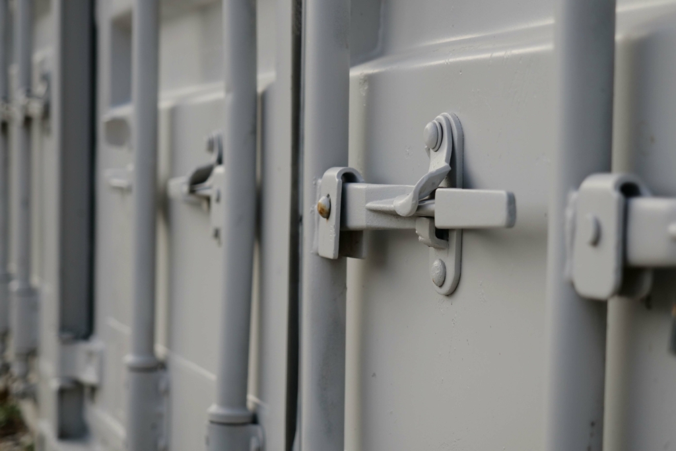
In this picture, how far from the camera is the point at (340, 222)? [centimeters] I'd say 118.1 centimeters.
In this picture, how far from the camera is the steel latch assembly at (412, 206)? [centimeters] I'd say 106.9 centimeters.
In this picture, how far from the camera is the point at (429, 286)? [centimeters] I'd say 112.5 centimeters.
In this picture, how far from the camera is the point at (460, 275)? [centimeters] I'd say 109.0 centimeters.
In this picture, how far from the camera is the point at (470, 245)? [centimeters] I'd say 108.3 centimeters.
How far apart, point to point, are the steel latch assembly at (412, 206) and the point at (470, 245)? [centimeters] Approximately 6.9 centimeters.
